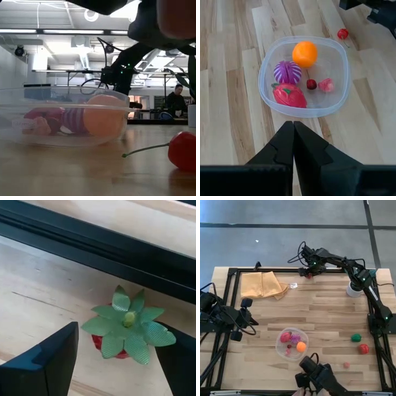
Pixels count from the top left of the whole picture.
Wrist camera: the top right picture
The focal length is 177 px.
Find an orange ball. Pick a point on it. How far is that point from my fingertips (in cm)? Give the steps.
Where the fingertips would meet: pixel (296, 130), depth: about 11.0 cm
Orange ball: pixel (305, 53), depth: about 36.1 cm
Forward = object depth - fingertip depth = 36.1 - 11.0 = 25.1 cm
Right of the fingertips: about 4.2 cm
Down from the fingertips: about -11.4 cm
Straight-line distance = sqrt(forward^2 + right^2 + down^2) = sqrt(25.1^2 + 4.2^2 + (-11.4)^2) = 27.9 cm
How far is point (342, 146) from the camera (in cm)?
32.1
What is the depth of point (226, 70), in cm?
41.7
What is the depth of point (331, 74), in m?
0.383
